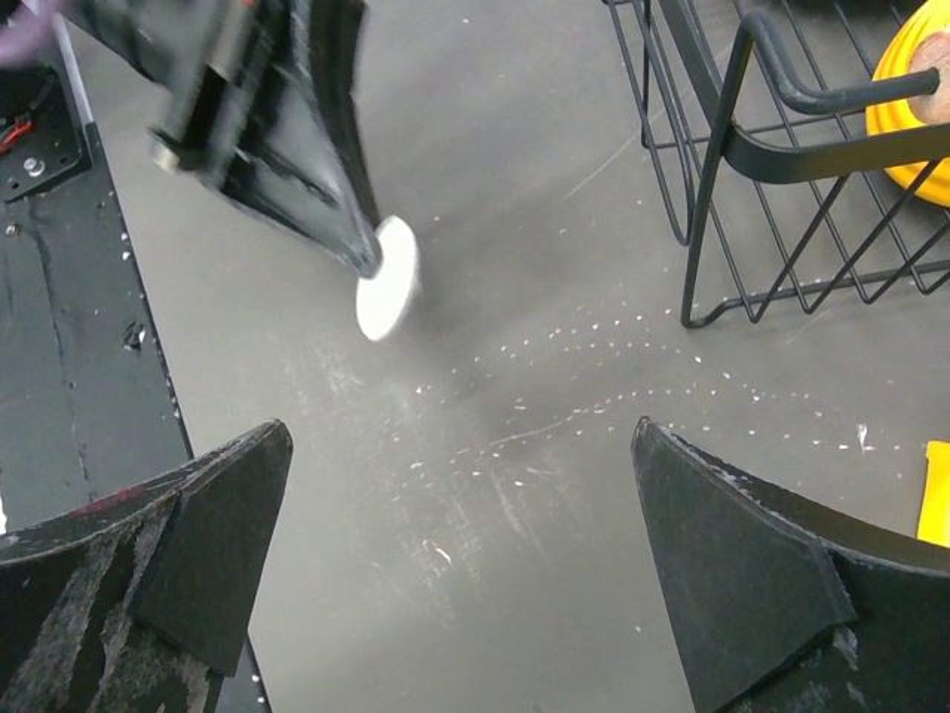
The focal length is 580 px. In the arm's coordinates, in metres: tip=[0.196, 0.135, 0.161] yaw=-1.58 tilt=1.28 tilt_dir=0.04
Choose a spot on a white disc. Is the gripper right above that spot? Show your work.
White disc: pixel (383, 297)
Where the gripper would land: (514, 520)
Offset right in the image ≈ -0.047 m
Offset up in the image ≈ 0.085 m
Image right, in the arm's axes = (cos(yaw), sin(yaw)) = (cos(-1.58), sin(-1.58)) = (-0.009, -1.000)
Image up, in the arm's axes = (-sin(yaw), cos(yaw)) = (1.000, -0.009)
Move = offset right × image right + offset up × image up = -0.047 × (-0.009, -1.000) + 0.085 × (1.000, -0.009) = (0.085, 0.046) m
New position = tip + move = (0.196, 0.135) + (0.085, 0.046) = (0.281, 0.181) m
Distance to move = √(0.085² + 0.046²) = 0.097 m
Lined up (within 0.02 m)? 0.097 ≥ 0.02, so no
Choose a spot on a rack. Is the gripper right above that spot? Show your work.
Rack: pixel (766, 162)
Where the gripper would land: (514, 520)
Offset right in the image ≈ 0.089 m
Offset up in the image ≈ 0.079 m
Image right, in the arm's axes = (cos(yaw), sin(yaw)) = (cos(-1.58), sin(-1.58)) = (-0.009, -1.000)
Image up, in the arm's axes = (-sin(yaw), cos(yaw)) = (1.000, -0.009)
Move = offset right × image right + offset up × image up = 0.089 × (-0.009, -1.000) + 0.079 × (1.000, -0.009) = (0.078, -0.090) m
New position = tip + move = (0.196, 0.135) + (0.078, -0.090) = (0.274, 0.045) m
Distance to move = √(0.078² + (-0.090)²) = 0.119 m
Lined up (within 0.02 m)? 0.119 ≥ 0.02, so no
